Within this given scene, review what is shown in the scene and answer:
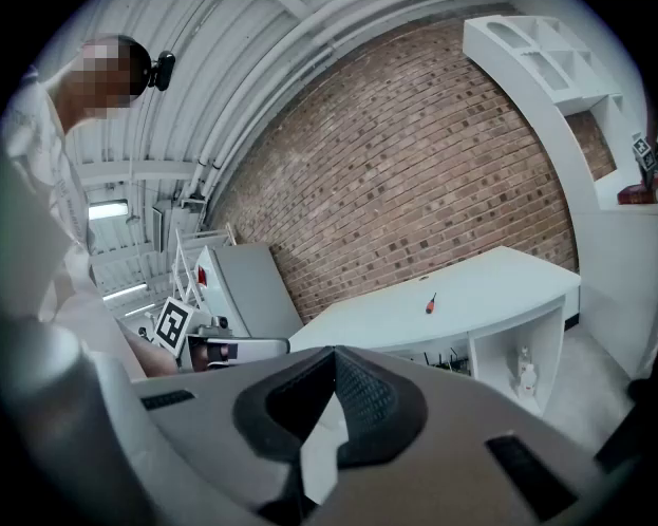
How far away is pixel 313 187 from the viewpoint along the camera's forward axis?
1153mm

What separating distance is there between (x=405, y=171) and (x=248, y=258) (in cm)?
129.3

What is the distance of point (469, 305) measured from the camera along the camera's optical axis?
0.381 metres

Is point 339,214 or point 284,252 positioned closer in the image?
point 339,214

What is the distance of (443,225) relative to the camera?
77.5cm

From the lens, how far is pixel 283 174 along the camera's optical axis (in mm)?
1275

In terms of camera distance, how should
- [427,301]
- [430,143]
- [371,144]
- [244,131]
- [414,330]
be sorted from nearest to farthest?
[414,330] < [427,301] < [430,143] < [371,144] < [244,131]

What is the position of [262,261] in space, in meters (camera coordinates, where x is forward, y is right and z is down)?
(1.339, -0.582, -0.015)

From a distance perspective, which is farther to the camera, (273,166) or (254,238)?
(254,238)

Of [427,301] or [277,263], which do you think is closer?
[427,301]

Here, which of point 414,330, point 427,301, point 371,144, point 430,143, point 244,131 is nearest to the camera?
point 414,330

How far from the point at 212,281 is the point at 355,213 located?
1126 millimetres

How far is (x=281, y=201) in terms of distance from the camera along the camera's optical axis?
4.404 ft

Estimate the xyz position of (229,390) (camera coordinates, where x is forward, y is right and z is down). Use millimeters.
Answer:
(46, -39, 49)

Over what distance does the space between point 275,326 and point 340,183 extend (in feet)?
3.903

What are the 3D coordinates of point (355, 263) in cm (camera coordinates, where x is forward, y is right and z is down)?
(110.7, 18.6, 0.4)

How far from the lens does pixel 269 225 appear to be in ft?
4.846

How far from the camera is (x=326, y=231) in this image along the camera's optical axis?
1172 millimetres

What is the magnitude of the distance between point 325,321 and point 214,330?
77.7 centimetres

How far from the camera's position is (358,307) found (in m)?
0.901

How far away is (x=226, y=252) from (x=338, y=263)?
2.818 feet

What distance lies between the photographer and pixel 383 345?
44.3cm

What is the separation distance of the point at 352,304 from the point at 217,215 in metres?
2.307
